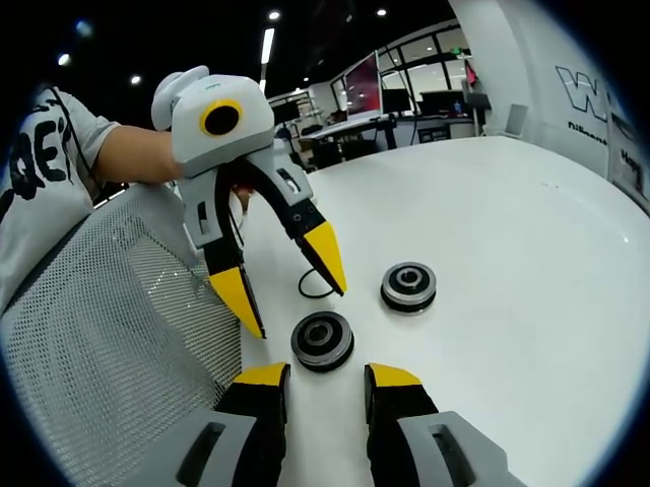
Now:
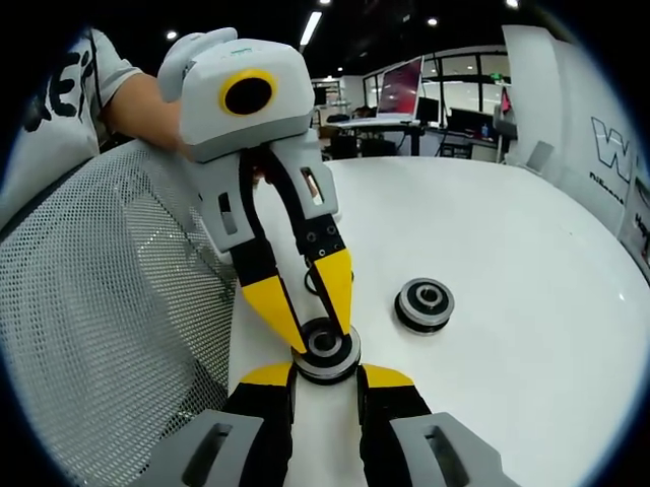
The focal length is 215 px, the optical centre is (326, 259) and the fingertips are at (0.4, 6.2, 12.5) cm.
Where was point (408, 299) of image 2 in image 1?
[391, 285]
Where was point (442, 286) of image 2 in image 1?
[421, 266]
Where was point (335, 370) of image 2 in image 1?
[330, 355]
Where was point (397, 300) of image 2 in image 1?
[382, 287]
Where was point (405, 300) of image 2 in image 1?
[388, 286]
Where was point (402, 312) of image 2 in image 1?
[387, 297]
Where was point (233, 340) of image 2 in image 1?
[243, 361]
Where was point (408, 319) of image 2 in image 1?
[393, 302]
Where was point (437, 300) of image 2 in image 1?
[417, 280]
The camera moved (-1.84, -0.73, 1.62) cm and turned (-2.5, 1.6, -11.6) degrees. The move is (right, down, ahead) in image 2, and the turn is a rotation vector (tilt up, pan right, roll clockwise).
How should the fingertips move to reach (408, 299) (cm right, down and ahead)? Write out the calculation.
Match in image 1: (391, 285)
Lens distortion: too large to triangulate
Estimated depth ≈ 13.9 cm
Right of the camera ≈ 5.7 cm
Down from the camera ≈ 2.8 cm
Offset = (right, down, depth) − fingertips = (5.7, 2.8, 13.9) − (0.4, 6.2, 12.5) = (5.3, -3.4, 1.4) cm
Between the fingers? no
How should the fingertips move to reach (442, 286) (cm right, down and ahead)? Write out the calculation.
Match in image 1: (421, 266)
Lens distortion: too large to triangulate
Estimated depth ≈ 14.3 cm
Right of the camera ≈ 8.6 cm
Down from the camera ≈ 2.0 cm
Offset = (right, down, depth) − fingertips = (8.6, 2.0, 14.3) − (0.4, 6.2, 12.5) = (8.2, -4.2, 1.8) cm
Between the fingers? no
